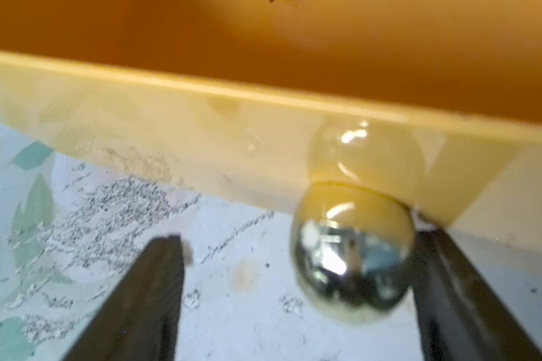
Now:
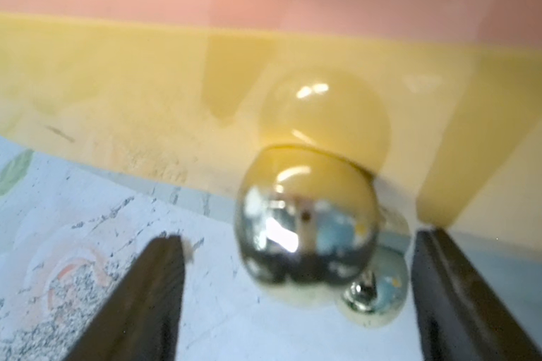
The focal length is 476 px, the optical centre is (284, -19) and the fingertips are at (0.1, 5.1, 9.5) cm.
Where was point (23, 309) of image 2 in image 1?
[102, 170]
